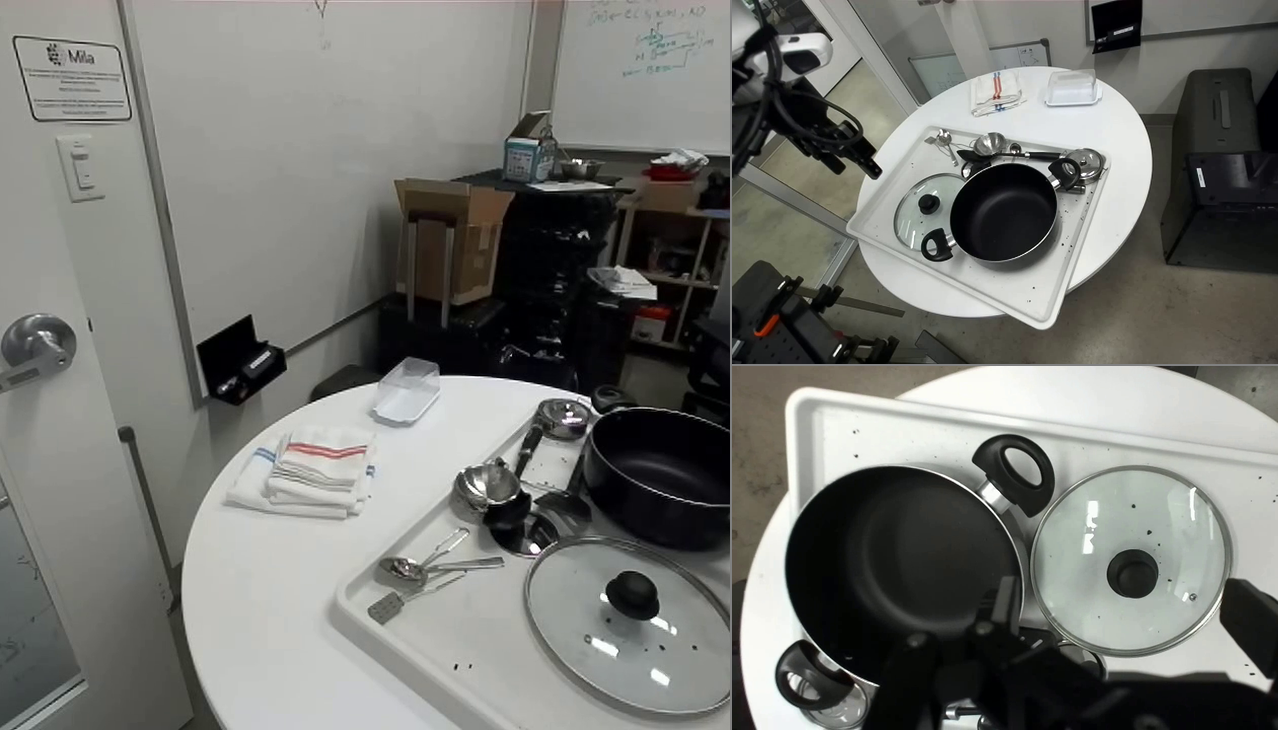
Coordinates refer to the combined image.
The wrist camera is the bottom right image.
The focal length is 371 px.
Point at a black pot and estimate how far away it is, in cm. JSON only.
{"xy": [922, 542], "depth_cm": 50.3}
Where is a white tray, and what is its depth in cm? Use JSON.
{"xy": [1180, 449], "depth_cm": 43.1}
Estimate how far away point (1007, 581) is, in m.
0.149
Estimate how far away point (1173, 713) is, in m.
0.086
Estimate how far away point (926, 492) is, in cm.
47.7
